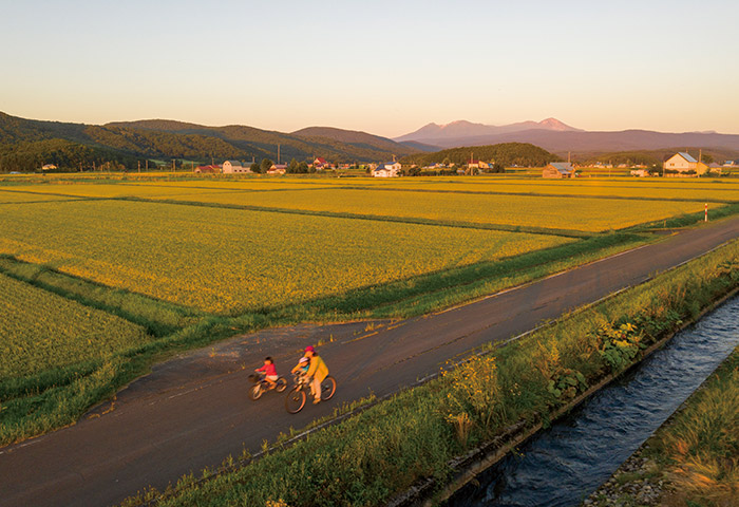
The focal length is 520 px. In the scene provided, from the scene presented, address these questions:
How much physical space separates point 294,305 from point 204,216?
34.2 m

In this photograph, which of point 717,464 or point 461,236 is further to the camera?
point 461,236

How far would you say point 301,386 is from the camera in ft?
34.2

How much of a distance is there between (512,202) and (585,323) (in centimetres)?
5194

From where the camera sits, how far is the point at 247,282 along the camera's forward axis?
2134 cm

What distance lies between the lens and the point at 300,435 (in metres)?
9.37

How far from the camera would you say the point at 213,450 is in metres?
8.91

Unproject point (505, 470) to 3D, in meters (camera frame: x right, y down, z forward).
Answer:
(2.40, 3.84, 9.20)

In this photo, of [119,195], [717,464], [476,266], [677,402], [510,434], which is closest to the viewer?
[717,464]

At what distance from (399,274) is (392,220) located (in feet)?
78.5

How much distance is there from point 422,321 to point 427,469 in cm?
803

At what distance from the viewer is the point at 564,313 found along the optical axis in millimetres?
16812

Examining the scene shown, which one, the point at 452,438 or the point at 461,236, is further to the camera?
the point at 461,236

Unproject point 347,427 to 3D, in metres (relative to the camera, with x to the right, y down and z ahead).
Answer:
(-0.39, 3.16, 9.45)

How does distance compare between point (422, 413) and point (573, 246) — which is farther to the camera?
point (573, 246)

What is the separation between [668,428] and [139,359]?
11.9 m

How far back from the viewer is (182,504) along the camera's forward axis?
7.28m

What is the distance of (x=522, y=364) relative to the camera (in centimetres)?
1177

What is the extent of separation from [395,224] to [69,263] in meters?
24.0

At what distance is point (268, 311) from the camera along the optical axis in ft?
57.3

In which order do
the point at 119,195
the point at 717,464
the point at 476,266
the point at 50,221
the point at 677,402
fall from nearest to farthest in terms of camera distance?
the point at 717,464, the point at 677,402, the point at 476,266, the point at 50,221, the point at 119,195

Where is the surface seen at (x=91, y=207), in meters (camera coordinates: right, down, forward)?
(-30.74, -5.08, 57.44)

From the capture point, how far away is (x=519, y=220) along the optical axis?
45.0m
